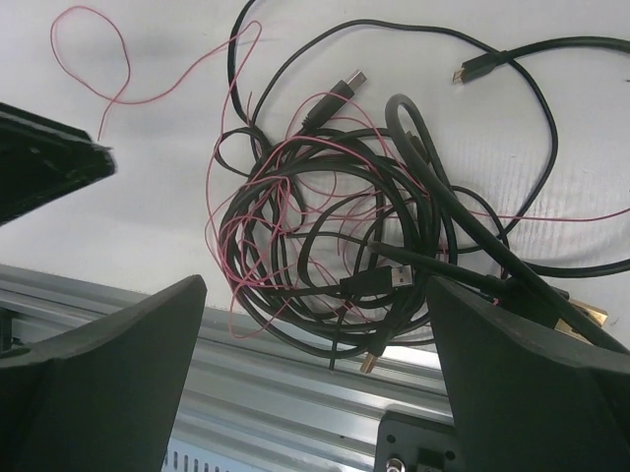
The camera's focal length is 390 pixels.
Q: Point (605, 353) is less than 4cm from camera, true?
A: no
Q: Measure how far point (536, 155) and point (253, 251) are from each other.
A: around 20.1cm
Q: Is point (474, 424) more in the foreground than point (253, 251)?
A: yes
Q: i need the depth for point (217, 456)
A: around 33.3cm
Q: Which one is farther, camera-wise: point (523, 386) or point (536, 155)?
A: point (536, 155)
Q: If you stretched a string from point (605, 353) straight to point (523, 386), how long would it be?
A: around 1.7cm
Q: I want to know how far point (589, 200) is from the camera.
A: around 22.6cm
